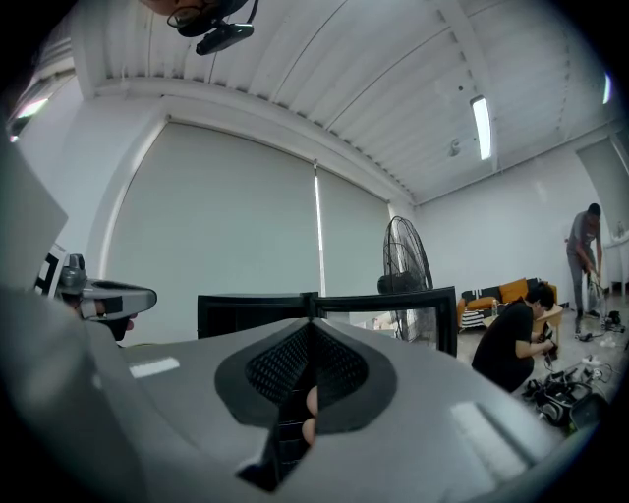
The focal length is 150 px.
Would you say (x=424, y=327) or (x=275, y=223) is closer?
(x=424, y=327)

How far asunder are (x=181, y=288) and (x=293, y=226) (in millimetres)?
1023

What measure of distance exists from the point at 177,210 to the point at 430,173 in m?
3.788

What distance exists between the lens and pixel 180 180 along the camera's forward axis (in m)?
0.878

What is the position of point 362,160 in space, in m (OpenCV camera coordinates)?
(0.732, -1.285, 1.943)

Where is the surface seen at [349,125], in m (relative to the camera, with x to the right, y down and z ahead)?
(0.467, -1.550, 1.534)

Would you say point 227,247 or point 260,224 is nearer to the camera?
point 227,247

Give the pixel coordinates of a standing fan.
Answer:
[404,266]

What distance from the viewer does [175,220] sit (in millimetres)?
823

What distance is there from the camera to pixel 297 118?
1370 millimetres

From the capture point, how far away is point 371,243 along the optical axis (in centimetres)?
202.4

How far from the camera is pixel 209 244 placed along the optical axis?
0.940 metres

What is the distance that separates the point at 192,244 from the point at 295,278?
84.1cm

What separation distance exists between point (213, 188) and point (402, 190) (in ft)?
10.513

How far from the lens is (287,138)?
144.6cm

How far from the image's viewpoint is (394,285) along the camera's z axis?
2.420 ft

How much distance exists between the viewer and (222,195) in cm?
106.4

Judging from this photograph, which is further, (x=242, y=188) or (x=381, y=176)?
(x=381, y=176)
